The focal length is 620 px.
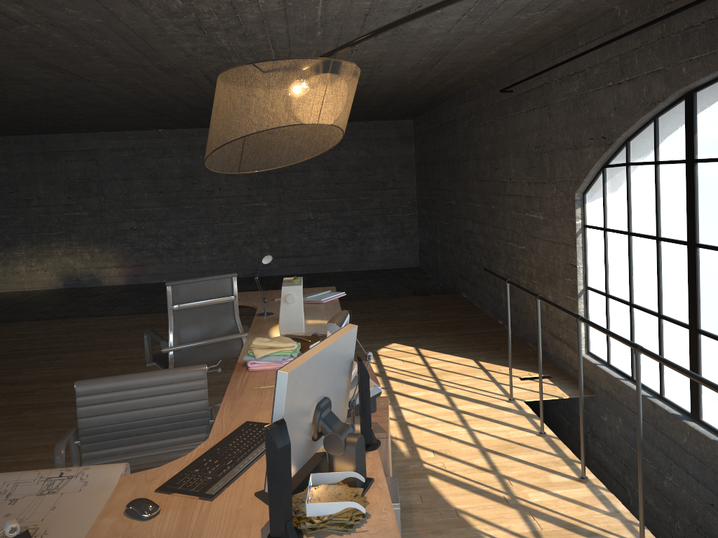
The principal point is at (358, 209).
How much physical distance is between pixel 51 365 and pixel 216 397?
2.03m

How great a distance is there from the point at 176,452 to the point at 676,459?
2615mm

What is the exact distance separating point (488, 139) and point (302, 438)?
17.1ft

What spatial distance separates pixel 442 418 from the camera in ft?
13.0

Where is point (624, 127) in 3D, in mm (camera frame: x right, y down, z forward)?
(1584, -484, 3693)

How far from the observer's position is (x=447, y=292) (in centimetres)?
876

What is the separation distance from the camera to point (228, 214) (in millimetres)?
10624

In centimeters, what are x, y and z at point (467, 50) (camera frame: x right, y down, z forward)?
(85, -124, 484)

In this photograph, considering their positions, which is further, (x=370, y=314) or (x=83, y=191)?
(x=83, y=191)

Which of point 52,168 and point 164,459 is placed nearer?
point 164,459

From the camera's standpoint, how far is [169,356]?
11.8 feet

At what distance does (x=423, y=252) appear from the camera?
10.4 meters

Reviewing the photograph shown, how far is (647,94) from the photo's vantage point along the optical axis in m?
3.43

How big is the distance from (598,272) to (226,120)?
24.8 meters

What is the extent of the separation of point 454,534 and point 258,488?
1374 millimetres

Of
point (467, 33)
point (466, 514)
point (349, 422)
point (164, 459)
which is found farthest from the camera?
point (467, 33)

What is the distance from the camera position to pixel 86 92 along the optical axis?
19.8ft

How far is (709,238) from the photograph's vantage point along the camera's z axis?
18279mm

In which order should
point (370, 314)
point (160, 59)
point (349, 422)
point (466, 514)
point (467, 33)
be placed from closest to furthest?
point (349, 422) → point (466, 514) → point (467, 33) → point (160, 59) → point (370, 314)

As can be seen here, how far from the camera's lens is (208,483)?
5.65ft

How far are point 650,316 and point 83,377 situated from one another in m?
17.7

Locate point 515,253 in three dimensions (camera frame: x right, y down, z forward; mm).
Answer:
(1459, 421, 5788)
